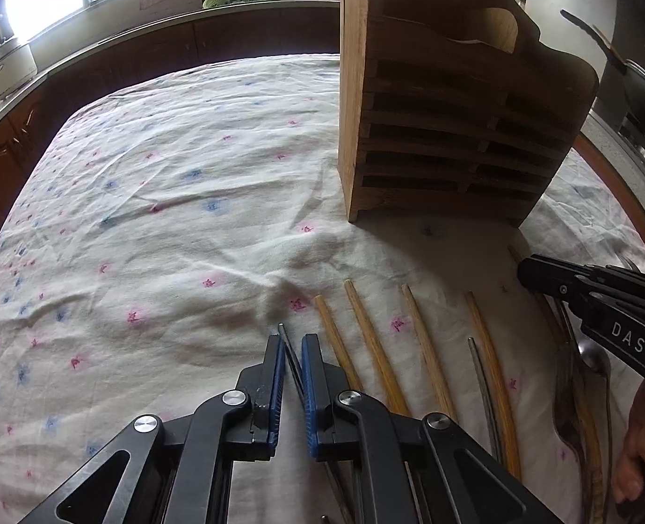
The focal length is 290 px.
Compute the depth of the cloth @ column 173, row 225 in camera coordinates. No need to be exact.

16 cm

Compute the depth of the chopsticks @ column 373, row 340 in camera coordinates. No need to be exact.

13 cm

Compute the depth of point column 157, row 293 in camera coordinates. No need to be exact.

13 cm

Compute the depth of the slatted rack @ column 439, row 150 in camera coordinates. No need to be exact.

13 cm

Compute the depth of point column 107, row 94 in camera coordinates. No need to be exact.

85 cm

Compute the depth of point column 218, row 78 in camera coordinates. No need to be exact.

31 cm

Report the depth value at point column 283, row 104. No need to be exact.

26 cm

